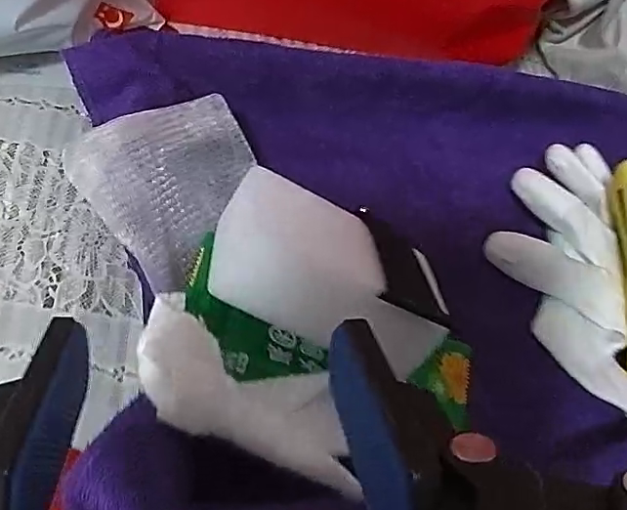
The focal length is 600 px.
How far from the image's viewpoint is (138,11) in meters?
0.298

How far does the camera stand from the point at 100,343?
214 mm

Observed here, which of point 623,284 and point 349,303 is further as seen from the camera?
point 623,284

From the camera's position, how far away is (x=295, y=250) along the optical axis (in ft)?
0.624

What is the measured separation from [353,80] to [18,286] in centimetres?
18.1

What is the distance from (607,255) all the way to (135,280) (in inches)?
8.66

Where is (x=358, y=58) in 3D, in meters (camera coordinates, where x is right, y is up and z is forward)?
(0.024, 0.095, 0.283)

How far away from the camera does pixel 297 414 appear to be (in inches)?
7.27

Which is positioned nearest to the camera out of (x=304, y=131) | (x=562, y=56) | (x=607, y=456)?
(x=607, y=456)

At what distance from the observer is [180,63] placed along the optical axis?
24.8 centimetres

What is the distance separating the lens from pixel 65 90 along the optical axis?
0.266 m

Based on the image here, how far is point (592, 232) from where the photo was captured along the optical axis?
0.907ft

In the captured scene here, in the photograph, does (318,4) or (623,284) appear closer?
(623,284)

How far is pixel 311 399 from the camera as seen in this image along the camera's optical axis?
19.2cm

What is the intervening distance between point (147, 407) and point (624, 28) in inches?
14.18

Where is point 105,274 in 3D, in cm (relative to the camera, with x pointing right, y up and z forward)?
(-8.2, -0.9, 22.8)

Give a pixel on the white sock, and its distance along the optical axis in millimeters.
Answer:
(214, 393), 170 millimeters

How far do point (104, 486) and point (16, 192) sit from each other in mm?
137
